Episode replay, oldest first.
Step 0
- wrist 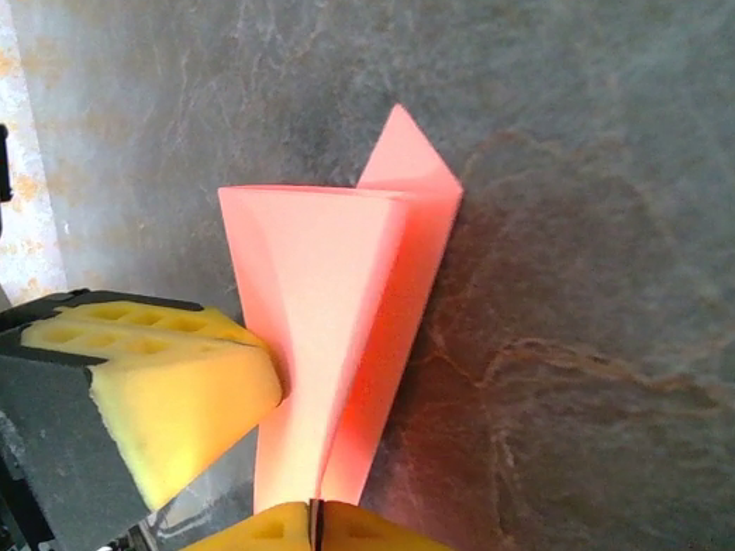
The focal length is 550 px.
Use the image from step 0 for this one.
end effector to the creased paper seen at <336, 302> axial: 0.8in
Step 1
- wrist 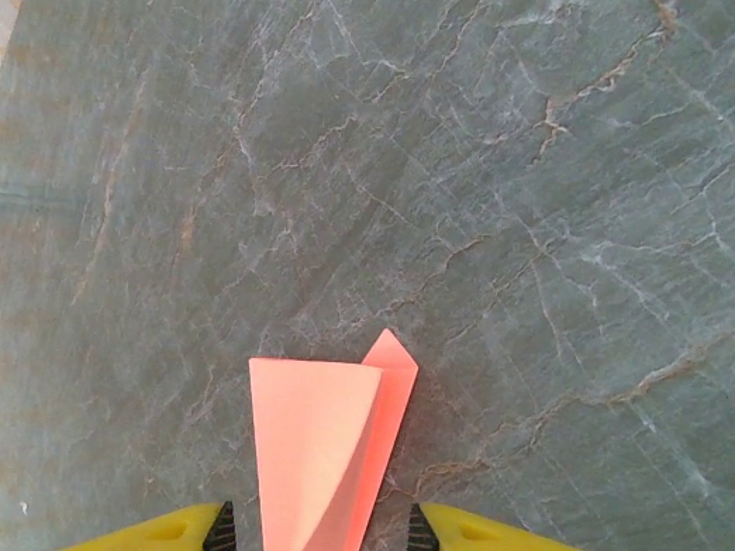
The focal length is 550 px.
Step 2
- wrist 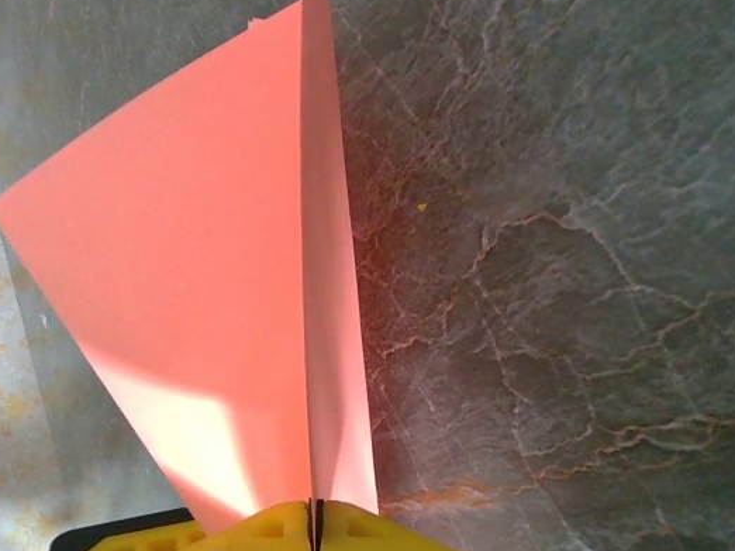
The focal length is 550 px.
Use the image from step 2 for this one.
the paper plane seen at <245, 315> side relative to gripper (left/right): left
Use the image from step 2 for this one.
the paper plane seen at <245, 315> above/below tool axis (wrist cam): up: 0.9in
